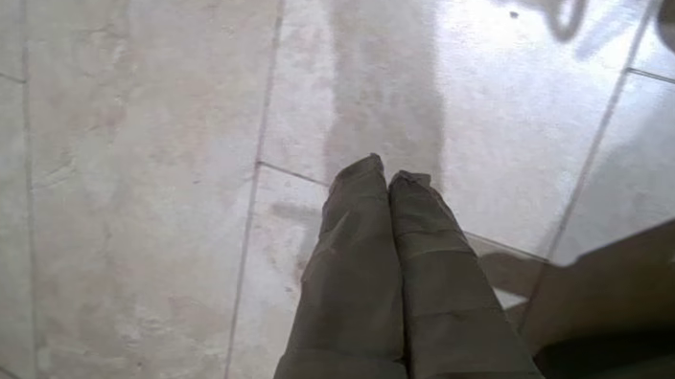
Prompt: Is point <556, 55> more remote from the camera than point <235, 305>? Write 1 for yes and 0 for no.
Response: 0

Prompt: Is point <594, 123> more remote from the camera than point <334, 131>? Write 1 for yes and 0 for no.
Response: 0

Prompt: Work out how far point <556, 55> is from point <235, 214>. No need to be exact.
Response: About 410 mm apart.

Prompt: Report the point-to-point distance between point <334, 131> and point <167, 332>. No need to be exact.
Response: Somewhere around 411 mm.

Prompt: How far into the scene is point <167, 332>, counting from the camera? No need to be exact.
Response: Roughly 880 mm.

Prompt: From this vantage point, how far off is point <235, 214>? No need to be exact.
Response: I'd estimate 770 mm.

